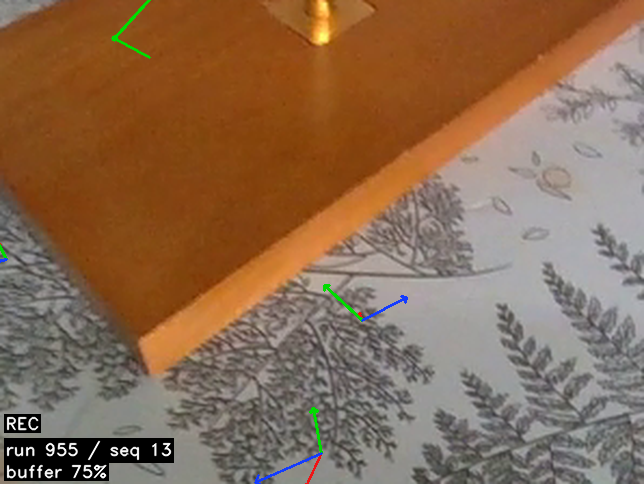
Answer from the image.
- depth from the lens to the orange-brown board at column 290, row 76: 237 millimetres
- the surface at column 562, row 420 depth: 192 millimetres
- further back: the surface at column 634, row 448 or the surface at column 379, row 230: The surface at column 379, row 230
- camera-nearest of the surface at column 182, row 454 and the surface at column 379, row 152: The surface at column 182, row 454
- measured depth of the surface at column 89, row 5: 260 millimetres
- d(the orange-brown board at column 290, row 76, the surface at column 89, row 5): 73 millimetres
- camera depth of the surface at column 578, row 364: 200 millimetres
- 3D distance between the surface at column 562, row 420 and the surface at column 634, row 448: 16 millimetres
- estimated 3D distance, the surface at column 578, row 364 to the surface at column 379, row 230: 61 millimetres
